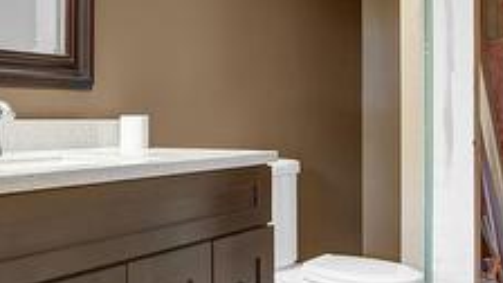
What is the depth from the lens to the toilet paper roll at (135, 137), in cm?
207.6
